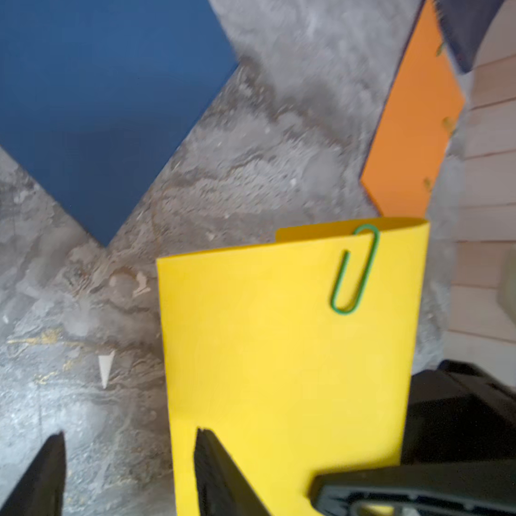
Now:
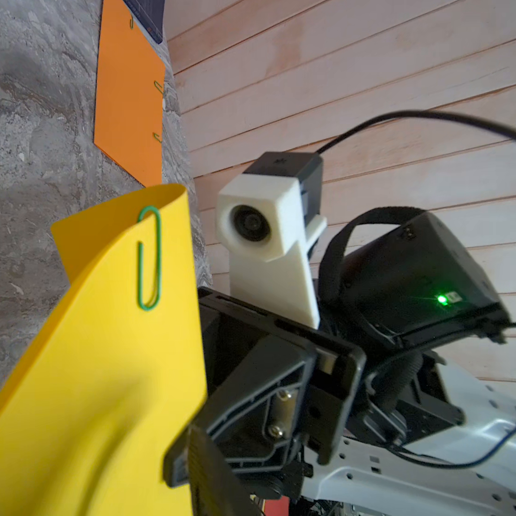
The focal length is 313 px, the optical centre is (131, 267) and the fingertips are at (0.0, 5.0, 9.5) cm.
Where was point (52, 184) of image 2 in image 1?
[310, 214]
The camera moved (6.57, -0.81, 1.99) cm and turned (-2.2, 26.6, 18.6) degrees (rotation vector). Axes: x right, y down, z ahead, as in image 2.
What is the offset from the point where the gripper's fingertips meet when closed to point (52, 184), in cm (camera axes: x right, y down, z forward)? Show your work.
Same point in image 1: (310, 214)
Lens distortion: small
Corrected for the turn = (310, 214) rotated by (2.2, -26.6, -18.6) degrees = (127, 182)
Shift in x = 127 − 52 = 75 px
Pixels from centre = 127 − 131 = -4 px
Depth = (focal length × move right − pixels from centre × move ahead) / shift = (313 × 6.57 − (-4) × 1.99) / 75 = (2056.41 − (-7.96)) / 75 = 2064.37 / 75 = 27.5 cm
Right of the camera ≈ -6.9 cm
Down from the camera ≈ -6.9 cm
Offset = (right, down, depth) − fingertips = (-6.9, -6.9, 27.5) − (0.0, 5.0, 9.5) = (-6.9, -11.9, 18.0) cm
Between the fingers? no
